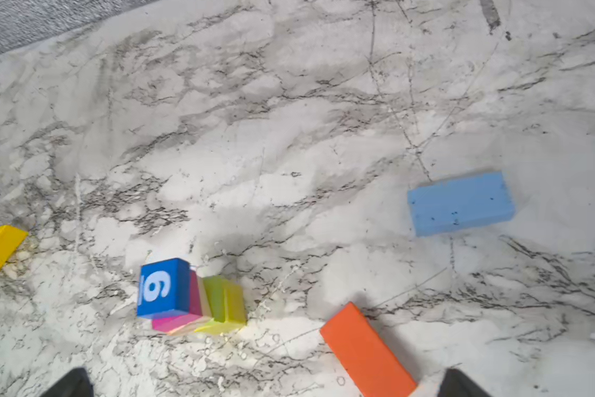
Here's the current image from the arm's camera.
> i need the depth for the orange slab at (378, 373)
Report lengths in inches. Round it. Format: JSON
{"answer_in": 9}
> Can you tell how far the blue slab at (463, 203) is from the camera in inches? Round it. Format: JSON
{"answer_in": 9}
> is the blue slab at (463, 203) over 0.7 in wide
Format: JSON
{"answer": true}
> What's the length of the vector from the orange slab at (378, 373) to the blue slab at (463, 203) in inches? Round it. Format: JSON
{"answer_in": 5}
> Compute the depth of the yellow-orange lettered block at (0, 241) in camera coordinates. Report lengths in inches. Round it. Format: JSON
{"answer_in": 16}
